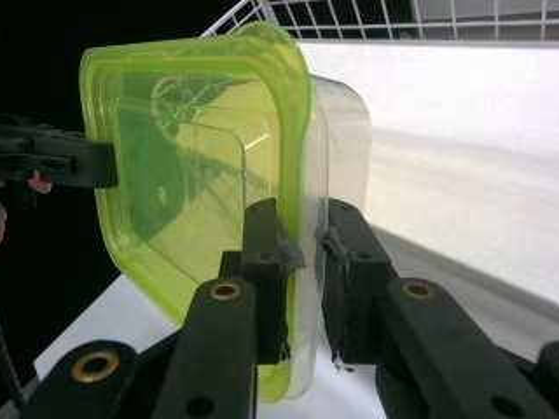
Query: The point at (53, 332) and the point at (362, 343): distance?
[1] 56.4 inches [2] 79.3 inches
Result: [1] 56.4 inches
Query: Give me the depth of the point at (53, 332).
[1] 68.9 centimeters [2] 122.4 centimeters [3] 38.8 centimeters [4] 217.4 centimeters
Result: [2] 122.4 centimeters
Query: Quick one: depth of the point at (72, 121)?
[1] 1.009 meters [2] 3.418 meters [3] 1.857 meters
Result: [1] 1.009 meters
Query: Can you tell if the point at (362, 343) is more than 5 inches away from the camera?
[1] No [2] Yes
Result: [1] No
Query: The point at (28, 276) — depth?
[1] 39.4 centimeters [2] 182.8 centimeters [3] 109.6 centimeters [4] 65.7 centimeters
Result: [3] 109.6 centimeters
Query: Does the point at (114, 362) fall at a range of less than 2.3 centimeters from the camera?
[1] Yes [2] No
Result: [2] No
